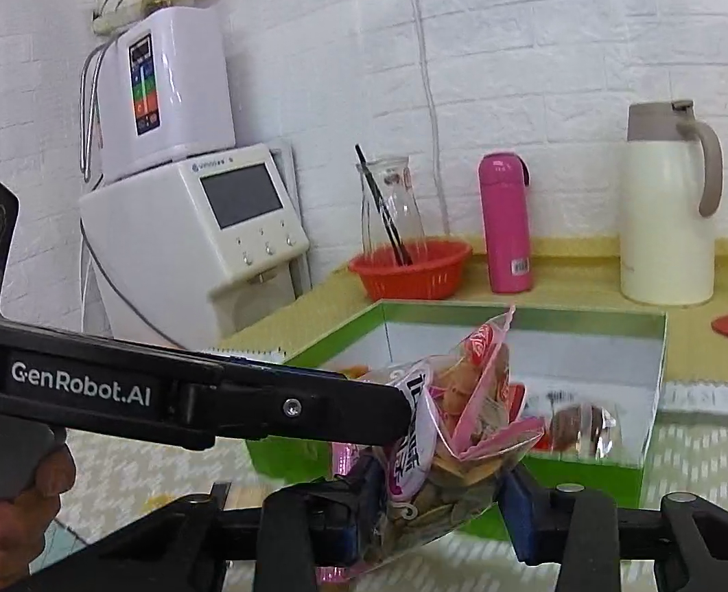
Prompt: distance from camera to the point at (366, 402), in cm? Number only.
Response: 12.1

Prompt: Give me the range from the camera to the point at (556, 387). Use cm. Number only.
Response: 41.8

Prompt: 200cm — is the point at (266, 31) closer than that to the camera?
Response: Yes.

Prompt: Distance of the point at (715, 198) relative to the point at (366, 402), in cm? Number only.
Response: 55.1

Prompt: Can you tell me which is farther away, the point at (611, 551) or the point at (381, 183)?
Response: point at (381, 183)

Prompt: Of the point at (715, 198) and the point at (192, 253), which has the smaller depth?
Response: point at (715, 198)

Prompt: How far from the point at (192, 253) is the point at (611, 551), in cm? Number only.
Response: 83.7

